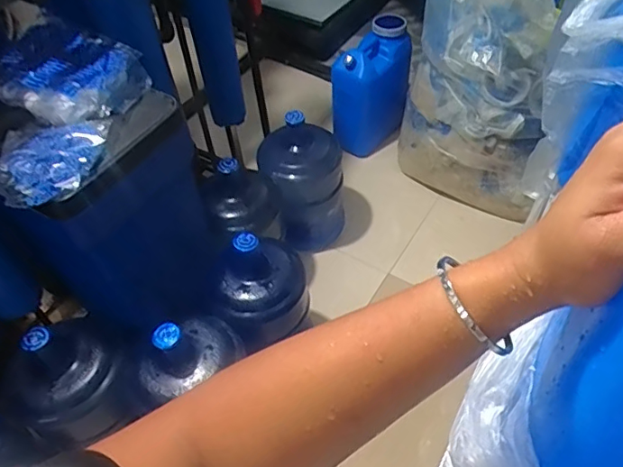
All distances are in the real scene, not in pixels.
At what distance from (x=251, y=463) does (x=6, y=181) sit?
2.786 feet

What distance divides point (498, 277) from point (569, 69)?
0.47 meters

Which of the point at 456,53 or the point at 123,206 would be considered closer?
the point at 123,206

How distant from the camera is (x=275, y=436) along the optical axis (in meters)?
0.28

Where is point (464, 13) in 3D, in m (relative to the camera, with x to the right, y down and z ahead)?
(0.447, -0.643, 1.511)

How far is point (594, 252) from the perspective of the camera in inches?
8.26

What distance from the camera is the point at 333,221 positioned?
1730 mm

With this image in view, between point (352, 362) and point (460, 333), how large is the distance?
5.9 cm

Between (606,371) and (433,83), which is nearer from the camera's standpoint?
(606,371)

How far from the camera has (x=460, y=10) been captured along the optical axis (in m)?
1.50

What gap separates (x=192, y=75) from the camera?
175.0cm

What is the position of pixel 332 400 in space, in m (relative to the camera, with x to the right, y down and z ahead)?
(0.011, 0.089, 0.278)

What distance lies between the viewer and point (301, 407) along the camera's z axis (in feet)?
0.93

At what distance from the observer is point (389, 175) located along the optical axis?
2.16m

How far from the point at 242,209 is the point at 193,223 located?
16.2 centimetres

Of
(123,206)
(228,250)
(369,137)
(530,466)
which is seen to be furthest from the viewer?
(369,137)

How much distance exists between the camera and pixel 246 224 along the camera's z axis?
1432 mm

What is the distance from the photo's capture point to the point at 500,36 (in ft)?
4.70

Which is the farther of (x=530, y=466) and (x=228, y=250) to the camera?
(x=228, y=250)

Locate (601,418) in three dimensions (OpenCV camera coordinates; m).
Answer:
(0.142, 0.091, 0.250)

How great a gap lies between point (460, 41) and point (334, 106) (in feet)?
1.90

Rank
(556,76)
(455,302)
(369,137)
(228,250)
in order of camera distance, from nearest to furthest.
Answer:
(455,302) → (556,76) → (228,250) → (369,137)

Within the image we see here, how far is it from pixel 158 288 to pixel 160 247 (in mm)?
132
